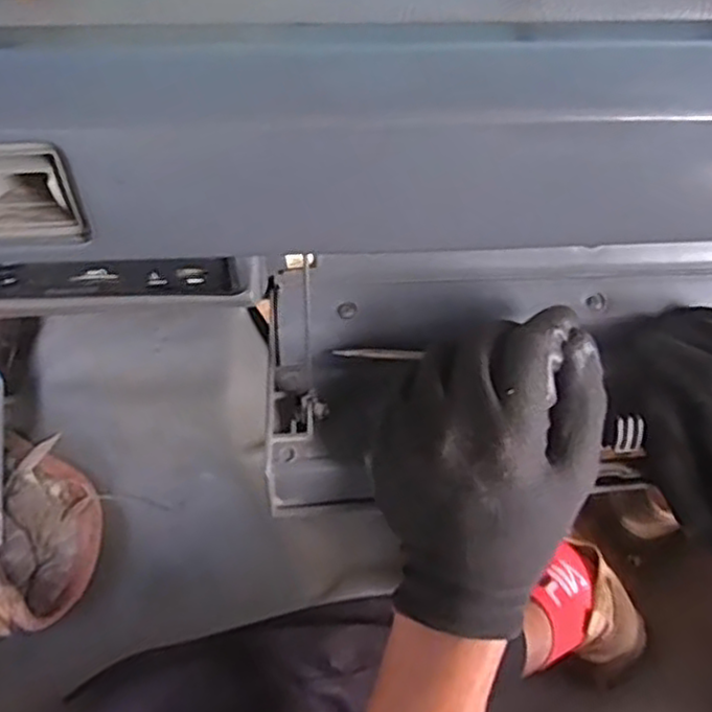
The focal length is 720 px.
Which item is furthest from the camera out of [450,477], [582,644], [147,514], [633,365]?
[147,514]

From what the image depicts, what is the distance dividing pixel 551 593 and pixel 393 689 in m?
0.34

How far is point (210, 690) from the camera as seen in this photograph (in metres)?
0.43

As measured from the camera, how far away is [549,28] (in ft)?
0.74

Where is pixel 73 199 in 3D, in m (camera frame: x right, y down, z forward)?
(-0.092, -0.054, 0.243)

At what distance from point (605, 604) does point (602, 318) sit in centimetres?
40.6

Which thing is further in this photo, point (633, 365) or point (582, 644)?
point (582, 644)

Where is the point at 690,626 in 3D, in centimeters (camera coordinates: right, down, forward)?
(33.0, 25.3, 74.1)

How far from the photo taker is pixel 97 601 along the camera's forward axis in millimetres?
796

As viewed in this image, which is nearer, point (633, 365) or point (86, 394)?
point (633, 365)

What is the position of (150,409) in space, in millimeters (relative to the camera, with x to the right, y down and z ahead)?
(-227, 48, 875)

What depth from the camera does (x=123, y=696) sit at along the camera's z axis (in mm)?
439

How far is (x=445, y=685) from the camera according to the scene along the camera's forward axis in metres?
0.36

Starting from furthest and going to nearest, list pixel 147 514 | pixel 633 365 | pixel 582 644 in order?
pixel 147 514 > pixel 582 644 > pixel 633 365

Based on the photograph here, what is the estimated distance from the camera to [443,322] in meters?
0.40

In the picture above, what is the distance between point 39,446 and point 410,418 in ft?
2.02

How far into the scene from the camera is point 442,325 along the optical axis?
40.4 cm

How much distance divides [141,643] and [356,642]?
1.097 feet

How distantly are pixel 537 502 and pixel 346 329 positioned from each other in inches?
5.28

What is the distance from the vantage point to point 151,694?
435mm

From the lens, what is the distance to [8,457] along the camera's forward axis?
852 millimetres

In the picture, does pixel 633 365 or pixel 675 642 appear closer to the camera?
pixel 633 365

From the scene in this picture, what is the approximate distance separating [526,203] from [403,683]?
242 mm
